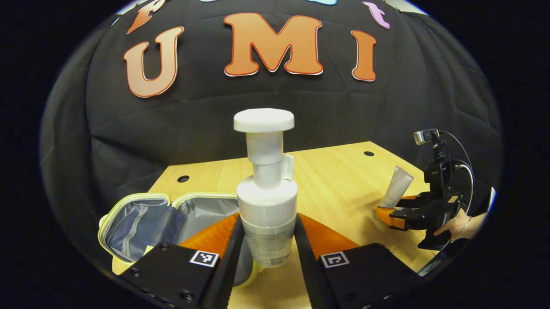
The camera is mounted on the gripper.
Q1. what is distance of pixel <198, 102> to the camera
(in millimeters)
A1. 508 mm, roughly.

Q2. Say how far the desk @ <333, 187> is from pixel <191, 105>. (in millimeters)
A2. Just about 618 mm.

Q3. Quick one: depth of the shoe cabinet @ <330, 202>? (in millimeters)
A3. I don't see any shoe cabinet in this image.

Q4. If I'm looking through this camera, how far away is pixel <299, 135>? (in millimeters)
A4. About 690 mm from the camera.

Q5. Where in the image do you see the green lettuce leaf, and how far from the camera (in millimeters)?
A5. I'd need a view that shows the green lettuce leaf, and this one doesn't.

